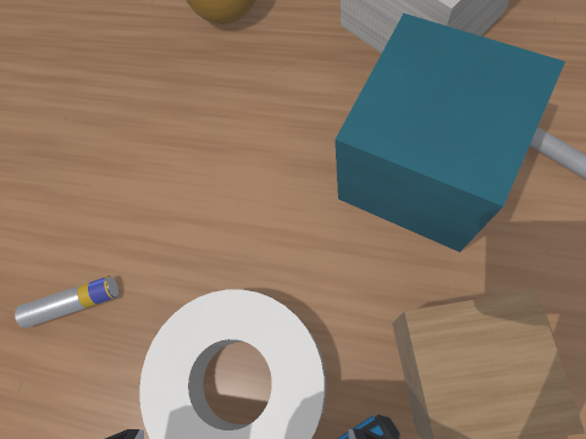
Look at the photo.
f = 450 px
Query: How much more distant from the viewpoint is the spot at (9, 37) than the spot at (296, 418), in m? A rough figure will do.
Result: by 0.10 m
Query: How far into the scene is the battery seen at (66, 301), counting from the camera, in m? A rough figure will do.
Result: Its depth is about 0.19 m.
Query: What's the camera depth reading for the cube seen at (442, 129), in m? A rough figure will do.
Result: 0.15 m from the camera.
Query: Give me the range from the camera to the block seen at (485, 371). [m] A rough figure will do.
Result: 0.14 m or so.
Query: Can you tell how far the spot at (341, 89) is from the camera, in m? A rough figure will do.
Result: It's about 0.22 m away.
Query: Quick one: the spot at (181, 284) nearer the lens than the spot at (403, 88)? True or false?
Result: False.
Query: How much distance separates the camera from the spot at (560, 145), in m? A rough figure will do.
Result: The camera is 0.19 m from the spot at (560, 145).
